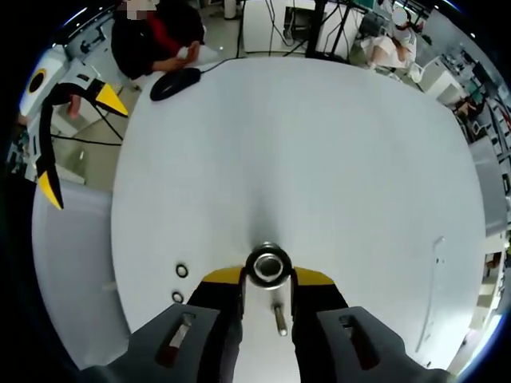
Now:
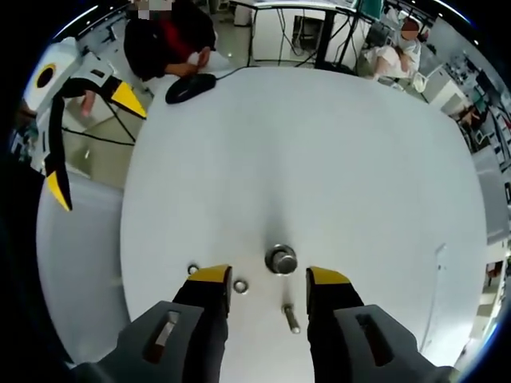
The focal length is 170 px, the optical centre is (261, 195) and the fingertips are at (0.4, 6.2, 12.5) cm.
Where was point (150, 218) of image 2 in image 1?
[138, 219]
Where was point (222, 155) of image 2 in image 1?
[207, 151]
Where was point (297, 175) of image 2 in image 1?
[286, 171]
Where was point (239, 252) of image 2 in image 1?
[227, 252]
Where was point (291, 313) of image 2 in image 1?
[280, 312]
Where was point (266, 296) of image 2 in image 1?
[255, 295]
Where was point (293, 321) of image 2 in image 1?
[281, 321]
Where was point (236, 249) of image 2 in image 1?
[225, 249]
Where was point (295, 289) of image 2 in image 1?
[284, 288]
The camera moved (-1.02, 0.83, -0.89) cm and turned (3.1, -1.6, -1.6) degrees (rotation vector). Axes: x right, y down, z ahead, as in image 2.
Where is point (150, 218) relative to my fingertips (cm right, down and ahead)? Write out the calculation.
Same point in image 1: (138, 219)
Lens distortion: too large to triangulate
Estimated depth ~ 21.3 cm
Right of the camera ~ -16.7 cm
Down from the camera ~ 3.4 cm
From the fingertips = (right, down, depth) - fingertips = (-16.7, 3.4, 21.3) - (0.4, 6.2, 12.5) = (-17.1, -2.8, 8.8) cm
Would closing now pinch that exact spot? no
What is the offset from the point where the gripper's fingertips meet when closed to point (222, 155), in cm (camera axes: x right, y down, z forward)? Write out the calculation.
Same point in image 1: (207, 151)
Lens distortion: small
Corrected for the turn = (207, 151) rotated by (-3.1, 1.6, 1.6) degrees = (214, 160)
Disparity in x = 214 - 222 = -8 px, too small to triangulate
Estimated depth ~ 23.9 cm
Right of the camera ~ -5.8 cm
Down from the camera ~ -5.9 cm
From the fingertips = (right, down, depth) - fingertips = (-5.8, -5.9, 23.9) - (0.4, 6.2, 12.5) = (-6.2, -12.1, 11.4) cm
Would closing now pinch that exact spot? no
